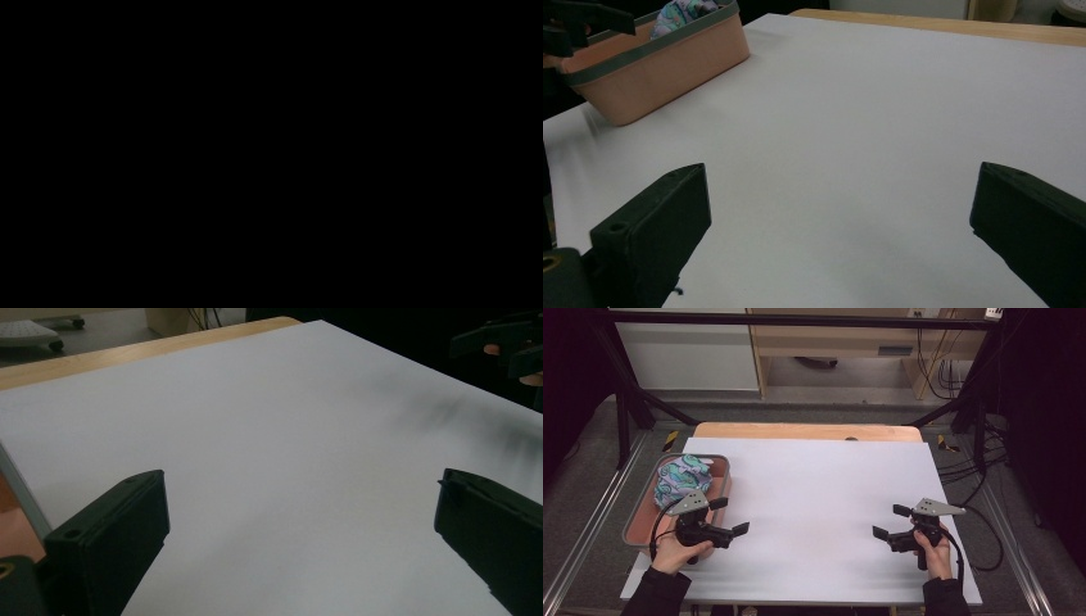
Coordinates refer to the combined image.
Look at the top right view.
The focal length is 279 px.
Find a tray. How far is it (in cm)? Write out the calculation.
Location: (659, 63)
Edges: (579, 93), (742, 26)
Size in pixels = √((742 − 579)² + (93 − 26)²) = 176 px
Real size ≈ 24.0 cm
Depth = focal length × real size ÷ size in pixels = 279 × 24.0 ÷ 176 = 38.0 cm
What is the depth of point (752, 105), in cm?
35.4
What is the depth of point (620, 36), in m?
0.490
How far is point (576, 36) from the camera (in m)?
0.318
